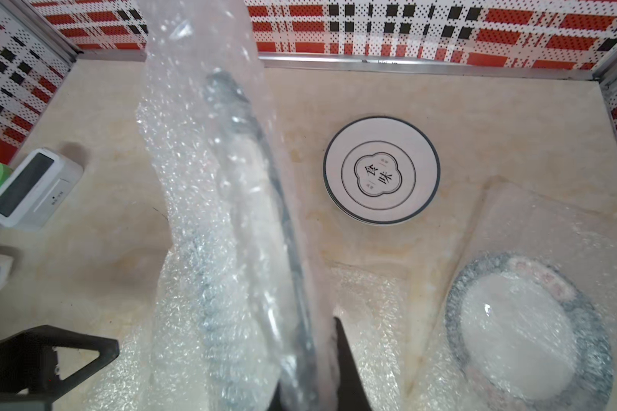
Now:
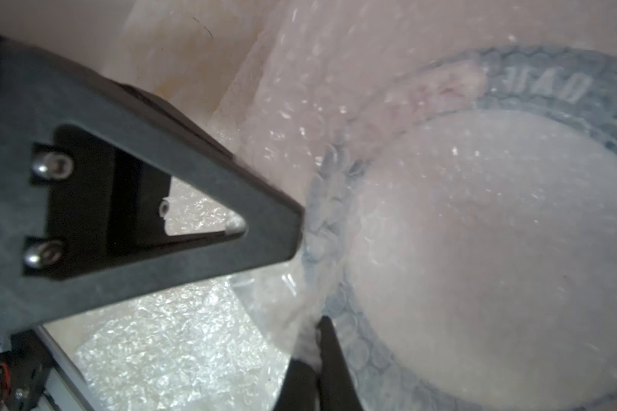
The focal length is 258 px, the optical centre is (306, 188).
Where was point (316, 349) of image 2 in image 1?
moved
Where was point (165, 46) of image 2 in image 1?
[129, 226]
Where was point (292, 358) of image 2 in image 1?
moved
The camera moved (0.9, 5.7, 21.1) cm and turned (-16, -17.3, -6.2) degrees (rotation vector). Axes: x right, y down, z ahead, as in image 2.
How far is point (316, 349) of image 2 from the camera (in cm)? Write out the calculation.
In image 1: it moved, so can't triangulate
Depth by eye ~ 7.8 cm
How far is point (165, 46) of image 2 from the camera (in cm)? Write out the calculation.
In image 1: (129, 226)
Lens distortion: small, but non-square pixels can throw off triangulation
Depth by eye ~ 30.7 cm
